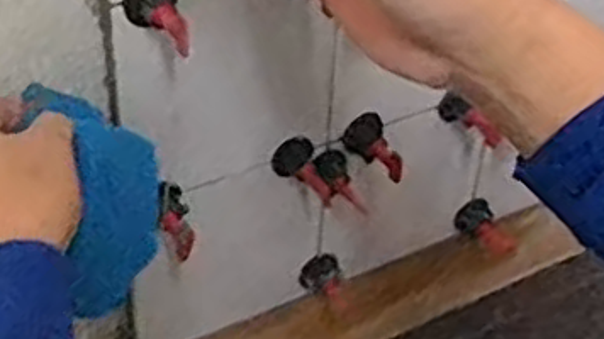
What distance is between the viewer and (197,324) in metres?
0.72

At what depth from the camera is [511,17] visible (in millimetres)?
359

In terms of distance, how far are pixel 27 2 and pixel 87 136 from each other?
0.328ft

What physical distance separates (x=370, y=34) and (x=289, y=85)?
0.828 feet

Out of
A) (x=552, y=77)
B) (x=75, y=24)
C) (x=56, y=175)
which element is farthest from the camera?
(x=75, y=24)

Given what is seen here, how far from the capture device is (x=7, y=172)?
430mm

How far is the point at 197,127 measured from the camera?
62.5 centimetres

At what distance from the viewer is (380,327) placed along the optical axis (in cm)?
85.3

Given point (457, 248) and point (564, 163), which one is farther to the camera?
point (457, 248)

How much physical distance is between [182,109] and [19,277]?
0.724 ft

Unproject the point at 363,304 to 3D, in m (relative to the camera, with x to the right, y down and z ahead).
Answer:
(0.052, 0.113, 0.837)

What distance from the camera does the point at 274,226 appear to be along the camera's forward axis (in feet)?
2.36

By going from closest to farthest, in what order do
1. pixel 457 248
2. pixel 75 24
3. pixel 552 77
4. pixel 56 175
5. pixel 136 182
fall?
pixel 552 77 → pixel 56 175 → pixel 136 182 → pixel 75 24 → pixel 457 248

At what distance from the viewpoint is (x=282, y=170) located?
679 mm

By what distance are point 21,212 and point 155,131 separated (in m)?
0.18

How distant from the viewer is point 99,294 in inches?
17.87

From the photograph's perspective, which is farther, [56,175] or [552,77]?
[56,175]

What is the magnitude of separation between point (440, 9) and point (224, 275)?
396 millimetres

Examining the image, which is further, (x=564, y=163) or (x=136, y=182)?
(x=136, y=182)

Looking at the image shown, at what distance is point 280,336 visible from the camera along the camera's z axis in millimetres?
794

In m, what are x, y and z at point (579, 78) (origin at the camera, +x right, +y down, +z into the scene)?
(0.104, -0.034, 0.372)

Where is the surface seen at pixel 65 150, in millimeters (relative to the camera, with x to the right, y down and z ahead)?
(-111, -9, 461)

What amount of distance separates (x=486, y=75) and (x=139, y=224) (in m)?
0.20
